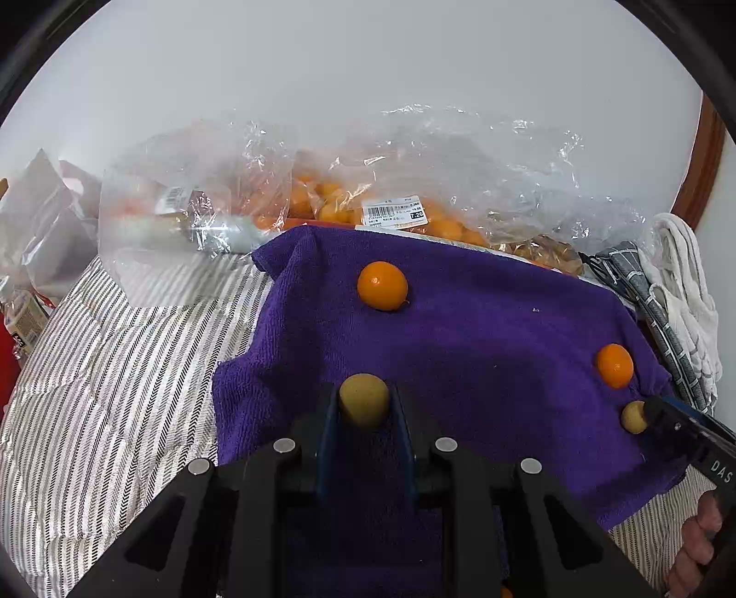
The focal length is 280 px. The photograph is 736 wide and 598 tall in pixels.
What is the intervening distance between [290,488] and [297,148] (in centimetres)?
28.9

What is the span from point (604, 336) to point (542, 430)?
0.539 feet

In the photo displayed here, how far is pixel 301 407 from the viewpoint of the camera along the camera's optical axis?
0.125m

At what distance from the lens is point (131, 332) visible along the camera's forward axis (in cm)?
14.8

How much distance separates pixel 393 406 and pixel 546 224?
0.281 m

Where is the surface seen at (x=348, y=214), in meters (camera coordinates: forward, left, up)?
(0.249, 0.014, 0.095)

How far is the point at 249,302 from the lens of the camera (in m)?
0.186

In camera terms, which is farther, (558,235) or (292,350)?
(558,235)

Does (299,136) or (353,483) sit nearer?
(353,483)

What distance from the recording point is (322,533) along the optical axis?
0.092 m

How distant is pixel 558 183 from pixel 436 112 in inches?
6.34

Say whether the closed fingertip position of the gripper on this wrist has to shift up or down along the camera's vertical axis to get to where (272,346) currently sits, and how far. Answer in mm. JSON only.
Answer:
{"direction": "up", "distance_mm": 22}

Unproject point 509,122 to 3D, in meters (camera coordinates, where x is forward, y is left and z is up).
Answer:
(0.223, -0.157, 0.212)

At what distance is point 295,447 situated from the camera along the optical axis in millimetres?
76

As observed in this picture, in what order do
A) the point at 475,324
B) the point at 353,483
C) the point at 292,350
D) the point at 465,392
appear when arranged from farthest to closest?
the point at 475,324
the point at 465,392
the point at 292,350
the point at 353,483

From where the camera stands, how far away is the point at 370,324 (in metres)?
0.180

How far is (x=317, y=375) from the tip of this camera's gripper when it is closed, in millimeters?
30

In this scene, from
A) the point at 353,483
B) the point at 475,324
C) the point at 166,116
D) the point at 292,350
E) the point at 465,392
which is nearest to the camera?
the point at 353,483

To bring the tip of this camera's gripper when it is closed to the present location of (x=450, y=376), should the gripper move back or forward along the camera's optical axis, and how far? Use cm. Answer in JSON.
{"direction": "forward", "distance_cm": 3.1}

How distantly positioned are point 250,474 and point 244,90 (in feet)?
1.170

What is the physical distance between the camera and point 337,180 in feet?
0.793

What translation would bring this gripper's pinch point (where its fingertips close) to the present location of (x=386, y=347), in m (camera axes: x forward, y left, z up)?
(0.039, -0.014, 0.017)

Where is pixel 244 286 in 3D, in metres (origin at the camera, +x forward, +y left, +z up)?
(0.196, 0.088, 0.023)

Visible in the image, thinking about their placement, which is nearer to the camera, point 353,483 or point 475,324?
point 353,483

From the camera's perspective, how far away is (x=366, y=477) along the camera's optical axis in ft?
0.375

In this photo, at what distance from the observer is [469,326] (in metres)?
0.193

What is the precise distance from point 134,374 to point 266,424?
109 millimetres
